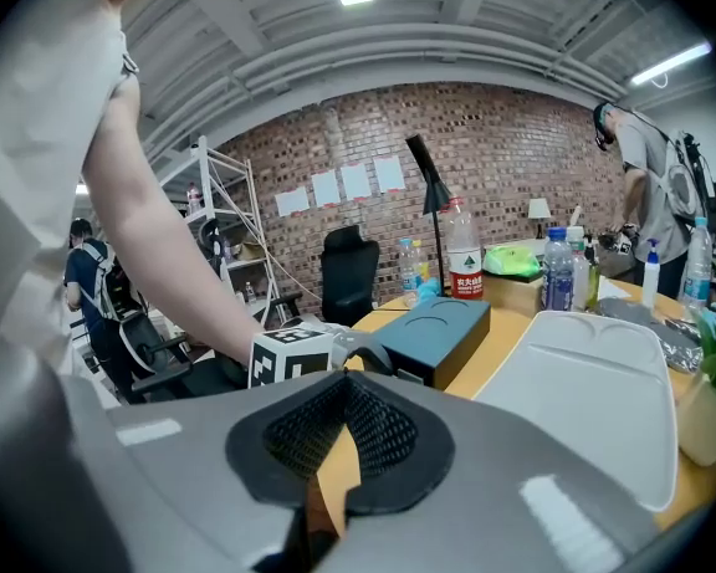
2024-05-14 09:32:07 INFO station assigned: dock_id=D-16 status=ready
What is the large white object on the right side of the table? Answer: It is a white plastic tray.
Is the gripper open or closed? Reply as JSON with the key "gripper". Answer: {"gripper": "open"}
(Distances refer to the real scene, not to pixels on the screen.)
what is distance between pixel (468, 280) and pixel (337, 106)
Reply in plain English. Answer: That's roughly 1744 mm.
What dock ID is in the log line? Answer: D-16
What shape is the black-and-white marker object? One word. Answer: Cube
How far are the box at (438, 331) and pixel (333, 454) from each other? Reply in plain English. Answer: Somewhere around 247 mm.
